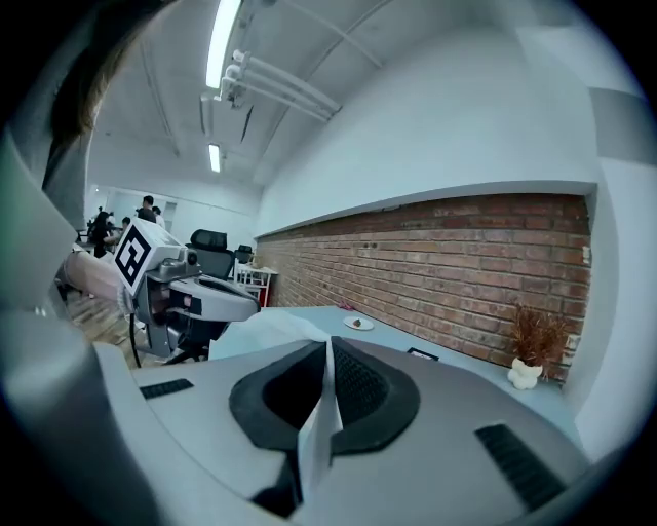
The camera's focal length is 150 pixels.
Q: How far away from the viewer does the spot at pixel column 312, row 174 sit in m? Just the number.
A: 1.58
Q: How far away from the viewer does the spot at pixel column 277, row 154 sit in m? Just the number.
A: 2.79
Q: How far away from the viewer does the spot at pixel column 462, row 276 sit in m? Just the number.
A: 0.55
